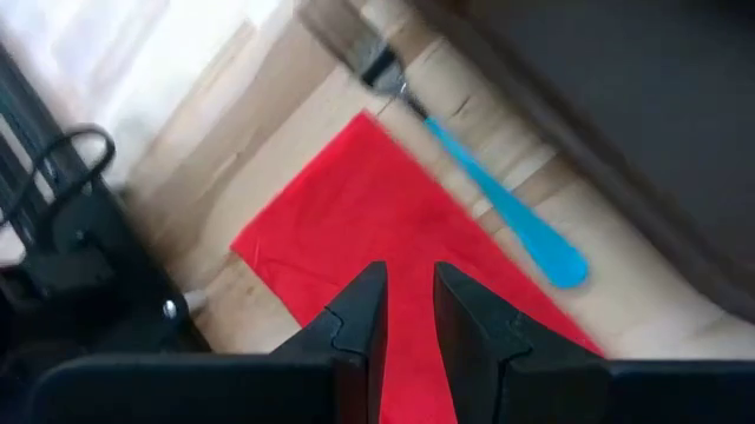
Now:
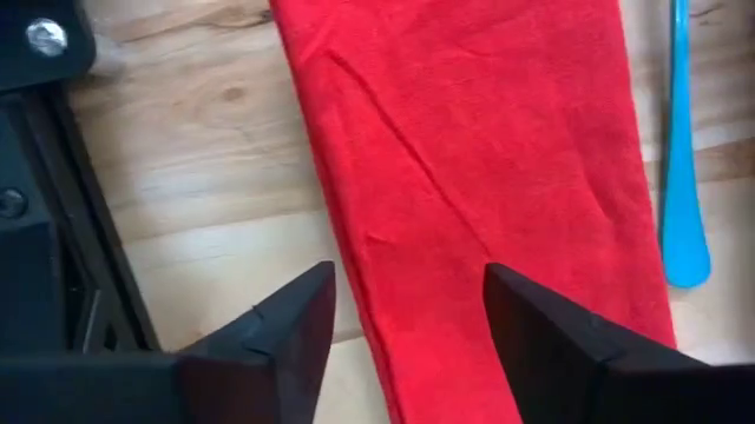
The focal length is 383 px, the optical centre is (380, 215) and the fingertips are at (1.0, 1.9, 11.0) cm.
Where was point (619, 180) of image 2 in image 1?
[461, 239]
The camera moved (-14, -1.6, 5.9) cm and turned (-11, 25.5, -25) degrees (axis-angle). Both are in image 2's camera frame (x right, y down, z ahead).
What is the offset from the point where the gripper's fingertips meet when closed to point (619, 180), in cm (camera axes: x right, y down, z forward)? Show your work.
Same point in image 1: (461, 239)
Lens distortion: small
Without the rotation = (461, 239) rotated by (11, -25.5, 25) degrees = (291, 161)
Disparity in x = 291 − 619 = -328 px
Pixels from centre = 291 − 380 = -89 px
Depth = (focal length × move right − pixels from centre × move ahead) / disparity = (383 × (-14) − (-89) × 5.9) / (-328) = (-5362 − (-525.1)) / (-328) = -4836.9 / (-328) = 14.7 cm
Right of the camera ≈ 9.3 cm
Down from the camera ≈ -1.3 cm
From the fingertips = (right, down, depth) − fingertips = (9.3, -1.3, 14.7) − (1.0, 1.9, 11.0) = (8.3, -3.2, 3.7) cm
Between the fingers? no
